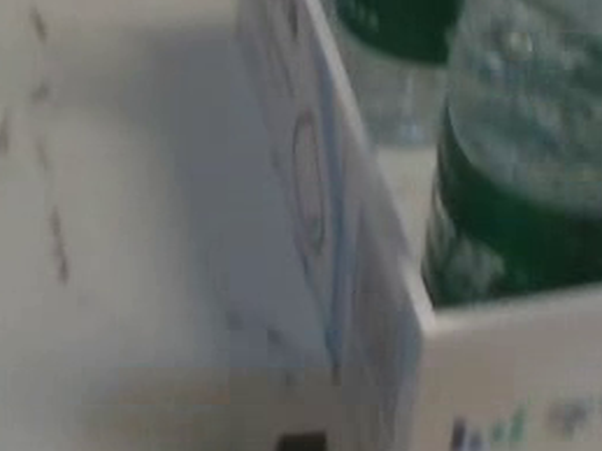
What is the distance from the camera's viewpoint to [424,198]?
1.380 feet

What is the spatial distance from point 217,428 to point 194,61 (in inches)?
5.85

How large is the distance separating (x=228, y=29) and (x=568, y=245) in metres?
0.214

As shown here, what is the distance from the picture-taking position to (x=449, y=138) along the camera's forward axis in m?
0.300

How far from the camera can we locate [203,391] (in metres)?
0.369

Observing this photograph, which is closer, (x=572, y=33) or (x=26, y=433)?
(x=572, y=33)

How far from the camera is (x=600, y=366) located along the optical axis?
0.303 meters

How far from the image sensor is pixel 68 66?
45.9cm

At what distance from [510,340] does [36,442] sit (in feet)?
0.431

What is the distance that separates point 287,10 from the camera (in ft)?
1.255

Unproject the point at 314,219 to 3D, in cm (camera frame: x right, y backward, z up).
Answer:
(0.4, -37.5, 0.2)

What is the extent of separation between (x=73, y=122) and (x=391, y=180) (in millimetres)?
101

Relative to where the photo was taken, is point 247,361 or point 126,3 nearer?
point 247,361

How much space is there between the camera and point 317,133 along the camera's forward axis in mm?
363

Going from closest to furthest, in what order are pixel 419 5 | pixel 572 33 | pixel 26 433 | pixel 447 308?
pixel 572 33
pixel 447 308
pixel 26 433
pixel 419 5

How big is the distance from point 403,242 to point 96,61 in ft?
0.640

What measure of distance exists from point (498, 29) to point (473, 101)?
0.75 inches

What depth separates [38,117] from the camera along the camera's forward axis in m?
0.441

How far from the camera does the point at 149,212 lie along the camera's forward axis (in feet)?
1.358

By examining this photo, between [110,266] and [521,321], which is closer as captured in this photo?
[521,321]

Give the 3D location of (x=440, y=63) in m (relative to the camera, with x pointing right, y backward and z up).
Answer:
(0.041, -0.410, 0.048)

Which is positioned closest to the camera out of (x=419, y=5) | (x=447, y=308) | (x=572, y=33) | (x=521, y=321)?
(x=572, y=33)

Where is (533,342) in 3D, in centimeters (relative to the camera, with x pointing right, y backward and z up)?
(4.9, -29.1, -2.5)
